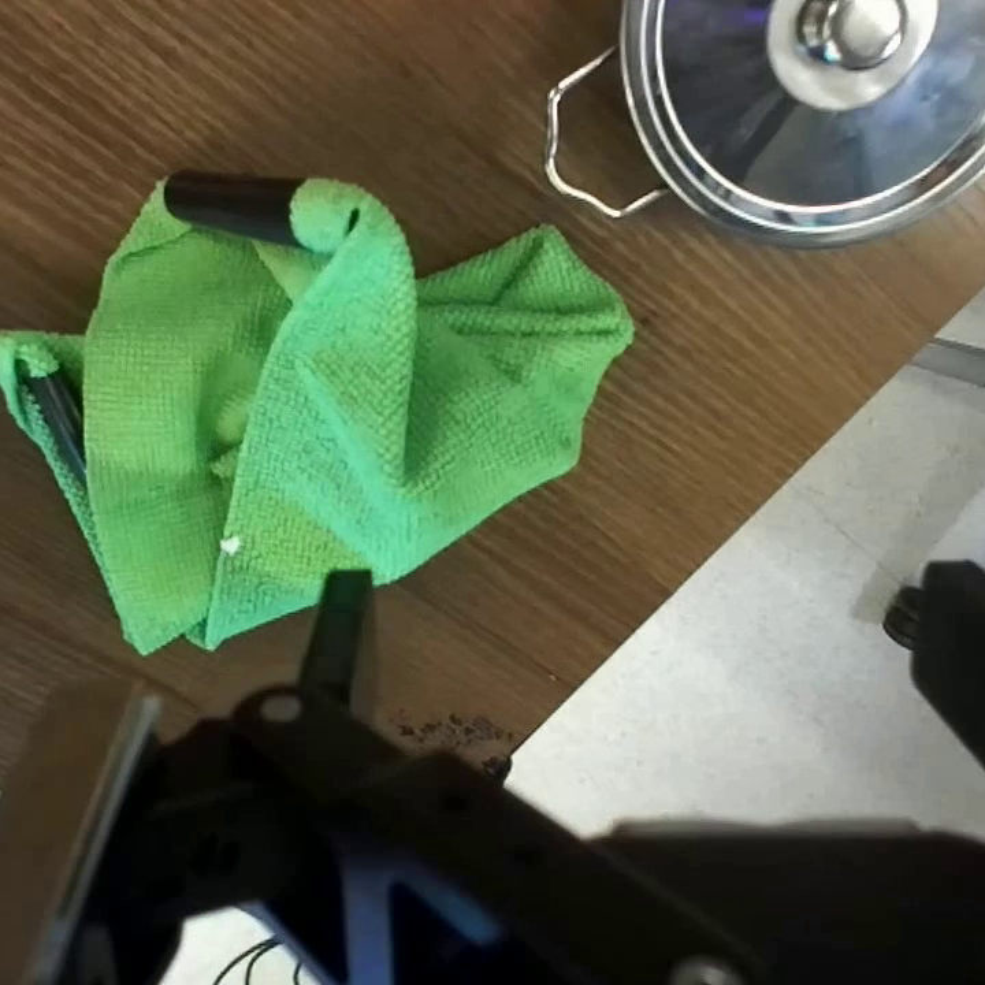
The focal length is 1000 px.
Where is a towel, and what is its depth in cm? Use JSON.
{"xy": [333, 401], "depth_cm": 21.7}
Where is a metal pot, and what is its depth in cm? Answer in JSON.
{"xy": [831, 111], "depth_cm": 22.1}
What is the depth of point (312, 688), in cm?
12.1
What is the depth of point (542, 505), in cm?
28.9
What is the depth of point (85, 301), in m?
0.260
